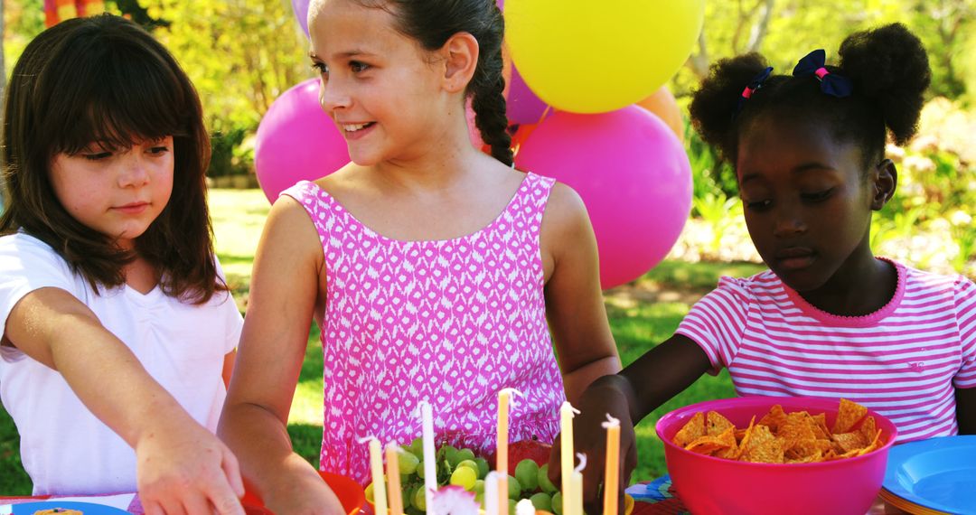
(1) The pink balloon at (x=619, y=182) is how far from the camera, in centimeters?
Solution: Approx. 200.2 cm
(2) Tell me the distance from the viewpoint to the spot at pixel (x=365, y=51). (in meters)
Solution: Approx. 1.484 m
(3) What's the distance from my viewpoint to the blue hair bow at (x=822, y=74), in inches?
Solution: Approx. 60.0 in
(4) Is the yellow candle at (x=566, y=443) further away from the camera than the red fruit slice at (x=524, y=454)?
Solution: Nope
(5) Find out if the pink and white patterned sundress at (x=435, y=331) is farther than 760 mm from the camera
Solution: Yep
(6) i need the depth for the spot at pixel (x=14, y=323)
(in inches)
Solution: Approx. 55.3 in
